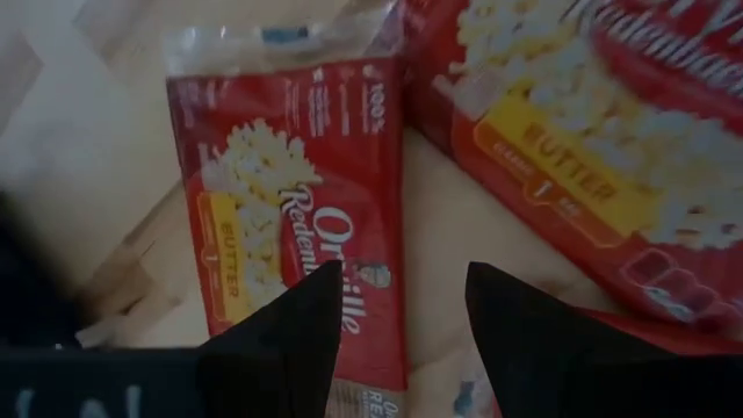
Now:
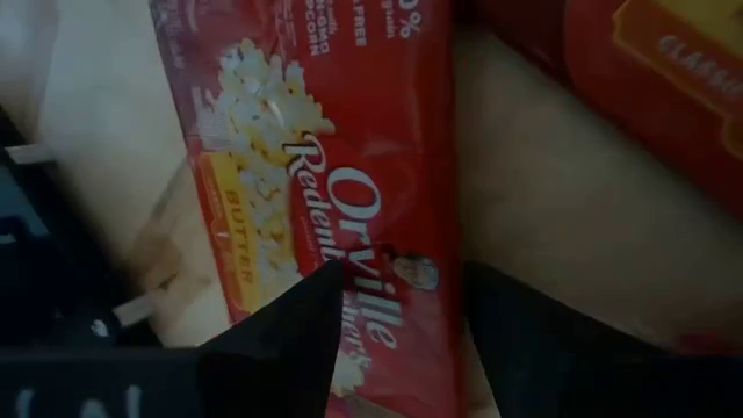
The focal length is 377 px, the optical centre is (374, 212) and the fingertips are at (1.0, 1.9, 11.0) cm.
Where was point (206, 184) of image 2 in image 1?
[201, 217]
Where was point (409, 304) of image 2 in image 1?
[370, 299]
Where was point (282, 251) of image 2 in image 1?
[270, 269]
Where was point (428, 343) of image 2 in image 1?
[383, 325]
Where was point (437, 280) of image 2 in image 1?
[389, 280]
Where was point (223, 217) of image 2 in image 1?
[215, 244]
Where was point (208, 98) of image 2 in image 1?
[214, 153]
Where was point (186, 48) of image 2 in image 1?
[200, 117]
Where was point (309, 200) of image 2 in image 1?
[297, 230]
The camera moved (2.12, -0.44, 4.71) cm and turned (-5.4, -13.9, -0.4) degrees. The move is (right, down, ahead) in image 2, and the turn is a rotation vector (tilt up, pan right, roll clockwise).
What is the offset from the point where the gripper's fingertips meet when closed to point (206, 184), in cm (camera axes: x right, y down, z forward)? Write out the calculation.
Match in image 1: (201, 217)
Lens distortion: small
Corrected for the turn = (201, 217) rotated by (5.4, 13.9, 0.4) degrees = (302, 181)
Disparity in x = 302 − 206 = 96 px
Pixels from centre = 302 − 374 = -72 px
Depth = (focal length × move right − pixels from centre × move ahead) ÷ disparity = (377 × 2.12 − (-72) × 4.71) ÷ 96 = (799.24 − (-339.12)) ÷ 96 = 1138.36 ÷ 96 = 11.9 cm
Right of the camera = (x − centre x) × depth ÷ focal length = (206 − 374) × 11.9 ÷ 377 = -5.3 cm
Down from the camera = (y − centre y) × depth ÷ focal length = (184 − 212) × 11.9 ÷ 377 = -0.9 cm
Offset = (right, down, depth) − fingertips = (-5.3, -0.9, 11.9) − (1.0, 1.9, 11.0) = (-6.3, -2.8, 0.9) cm
Between the fingers? no
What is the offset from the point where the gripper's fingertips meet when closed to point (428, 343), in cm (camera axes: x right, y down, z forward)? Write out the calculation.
Match in image 1: (383, 325)
Lens distortion: small
Corrected for the turn = (383, 325) rotated by (5.4, 13.9, 0.4) degrees = (475, 291)
Disparity in y = 291 − 343 = -52 px
Pixels from centre = 291 − 212 = 79 px
Depth = (focal length × move down − pixels from centre × move ahead) ÷ disparity = (377 × (-0.44) − 79 × 4.71) ÷ (-52) = (-165.88 − 372.09) ÷ (-52) = -537.97 ÷ (-52) = 10.3 cm
Right of the camera = (x − centre x) × depth ÷ focal length = (428 − 374) × 10.3 ÷ 377 = 1.5 cm
Down from the camera = (y − centre y) × depth ÷ focal length = (343 − 212) × 10.3 ÷ 377 = 3.6 cm
Offset = (right, down, depth) − fingertips = (1.5, 3.6, 10.3) − (1.0, 1.9, 11.0) = (0.5, 1.7, -0.7) cm
Between the fingers? maybe
